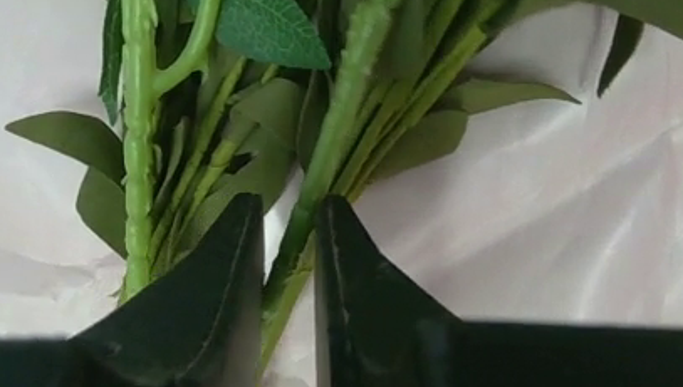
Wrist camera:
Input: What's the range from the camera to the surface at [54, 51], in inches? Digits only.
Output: 6.5
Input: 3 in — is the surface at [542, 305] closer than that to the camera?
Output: No
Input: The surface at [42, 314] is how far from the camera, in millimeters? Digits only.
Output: 182
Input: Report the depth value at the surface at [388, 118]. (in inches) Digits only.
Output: 5.4
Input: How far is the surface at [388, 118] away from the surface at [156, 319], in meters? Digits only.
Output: 0.068
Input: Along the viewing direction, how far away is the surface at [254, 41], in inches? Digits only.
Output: 5.2
